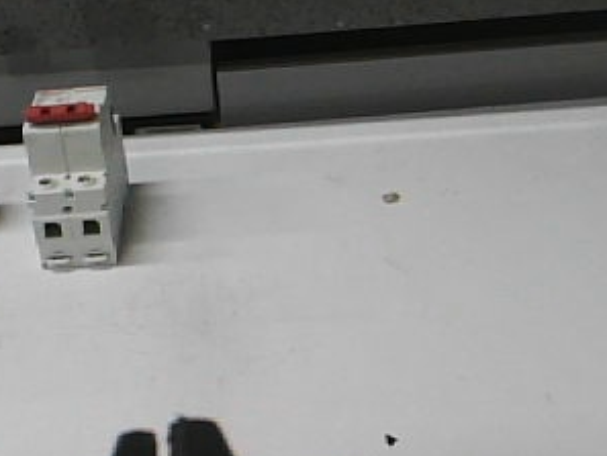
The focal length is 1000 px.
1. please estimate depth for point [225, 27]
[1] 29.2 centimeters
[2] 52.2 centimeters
2
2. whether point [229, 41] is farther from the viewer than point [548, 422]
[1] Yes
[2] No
1
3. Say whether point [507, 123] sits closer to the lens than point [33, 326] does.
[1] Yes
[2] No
2
